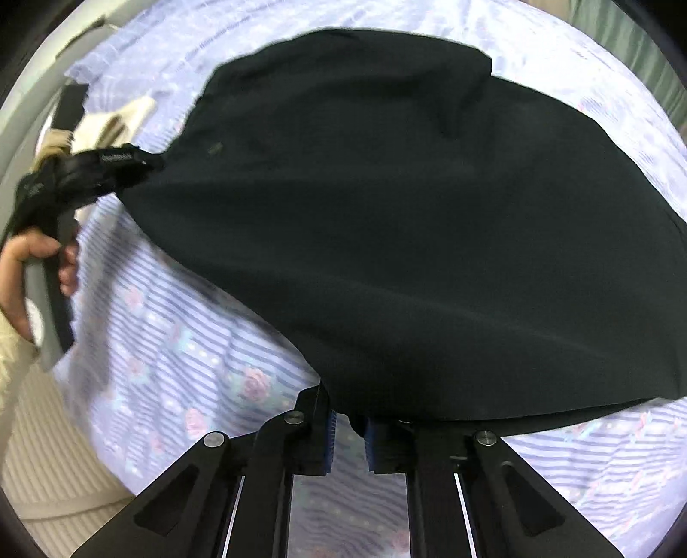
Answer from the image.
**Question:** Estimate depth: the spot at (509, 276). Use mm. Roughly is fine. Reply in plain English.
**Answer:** The camera is 114 millimeters from the spot at (509, 276).

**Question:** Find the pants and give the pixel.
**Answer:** (408, 236)

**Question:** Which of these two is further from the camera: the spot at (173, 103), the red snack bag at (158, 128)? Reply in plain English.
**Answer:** I can't answer that: there isn't a red snack bag in the photo.

